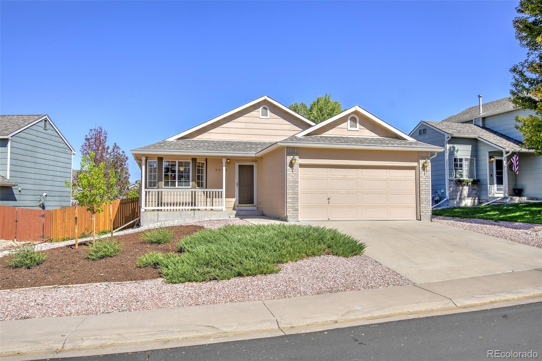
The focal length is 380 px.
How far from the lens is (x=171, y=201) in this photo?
16922mm

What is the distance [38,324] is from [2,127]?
17556 mm

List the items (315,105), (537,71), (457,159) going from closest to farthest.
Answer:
(537,71), (457,159), (315,105)

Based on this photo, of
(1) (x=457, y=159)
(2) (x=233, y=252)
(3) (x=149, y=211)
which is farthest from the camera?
(1) (x=457, y=159)

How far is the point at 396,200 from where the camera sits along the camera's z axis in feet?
50.4

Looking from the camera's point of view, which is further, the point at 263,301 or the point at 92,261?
the point at 92,261

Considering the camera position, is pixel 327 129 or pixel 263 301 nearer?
pixel 263 301

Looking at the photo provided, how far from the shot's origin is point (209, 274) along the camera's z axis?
7.40 meters

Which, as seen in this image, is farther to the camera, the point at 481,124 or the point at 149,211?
the point at 481,124

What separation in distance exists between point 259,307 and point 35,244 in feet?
36.0

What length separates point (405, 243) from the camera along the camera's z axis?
35.1 ft

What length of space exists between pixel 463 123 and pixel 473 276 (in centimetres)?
2117

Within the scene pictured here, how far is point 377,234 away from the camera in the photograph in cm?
1173

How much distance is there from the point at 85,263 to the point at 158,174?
891 cm

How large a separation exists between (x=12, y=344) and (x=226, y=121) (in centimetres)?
1521

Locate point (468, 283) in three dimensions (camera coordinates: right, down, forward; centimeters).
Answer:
(388, 203, 744)

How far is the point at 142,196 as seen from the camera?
632 inches

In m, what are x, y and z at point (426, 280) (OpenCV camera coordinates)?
(3.16, 2.04, 7.70)

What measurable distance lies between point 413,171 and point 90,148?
22124 mm

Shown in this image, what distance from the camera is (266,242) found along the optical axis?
895cm

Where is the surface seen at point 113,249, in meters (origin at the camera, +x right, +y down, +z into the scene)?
(-3.82, 1.67, 9.16)

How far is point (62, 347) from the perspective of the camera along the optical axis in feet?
15.9

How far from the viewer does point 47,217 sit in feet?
52.3
